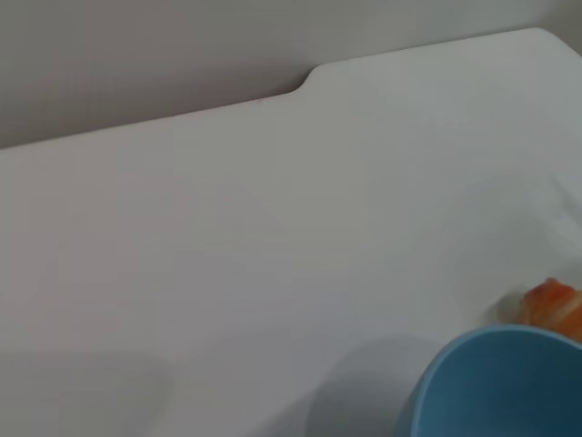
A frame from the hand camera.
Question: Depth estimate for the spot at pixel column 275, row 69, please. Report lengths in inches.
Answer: 16.9 in

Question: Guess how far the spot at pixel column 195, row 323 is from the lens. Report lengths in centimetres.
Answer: 28.0 cm

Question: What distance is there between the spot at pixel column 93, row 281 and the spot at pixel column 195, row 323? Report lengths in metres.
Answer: 0.054 m

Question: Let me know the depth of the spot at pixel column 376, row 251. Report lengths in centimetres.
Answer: 35.2 cm

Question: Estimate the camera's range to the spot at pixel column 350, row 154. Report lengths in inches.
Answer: 15.9 in

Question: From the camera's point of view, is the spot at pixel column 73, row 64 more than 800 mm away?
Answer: no

